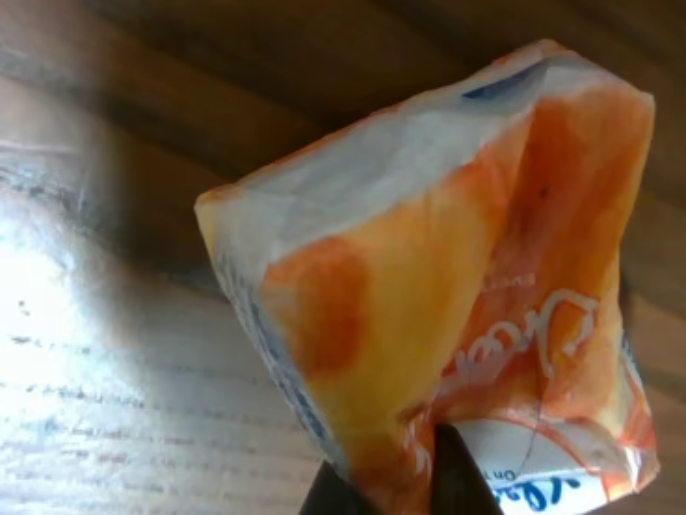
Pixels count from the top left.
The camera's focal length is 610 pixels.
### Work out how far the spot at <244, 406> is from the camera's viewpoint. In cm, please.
It's about 10.2 centimeters away.

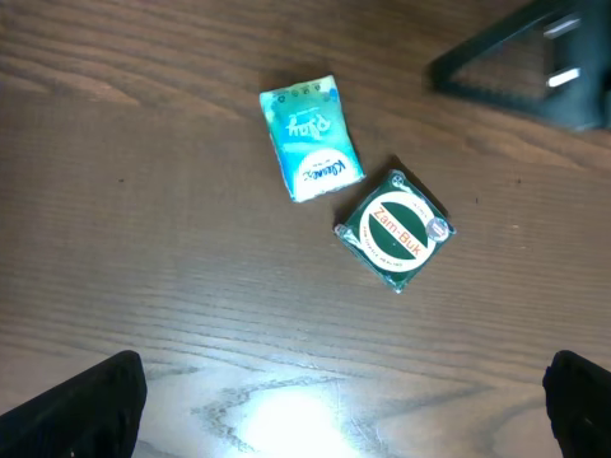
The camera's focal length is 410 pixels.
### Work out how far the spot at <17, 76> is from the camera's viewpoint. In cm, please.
It's about 30.2 centimeters away.

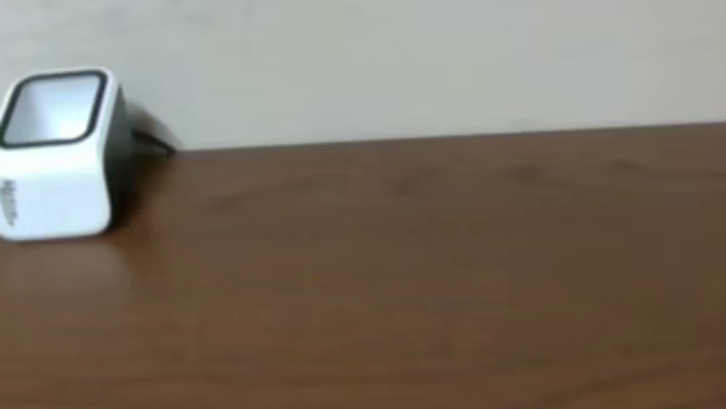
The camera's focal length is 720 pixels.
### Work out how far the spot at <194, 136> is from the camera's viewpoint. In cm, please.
It's about 62.9 centimeters away.

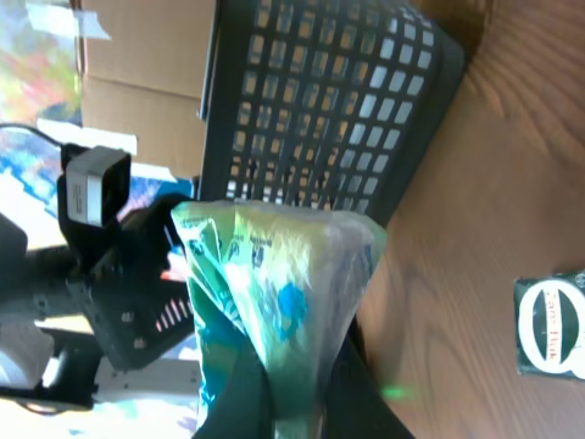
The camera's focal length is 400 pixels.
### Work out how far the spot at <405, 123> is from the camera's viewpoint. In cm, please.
It's about 47.4 centimeters away.

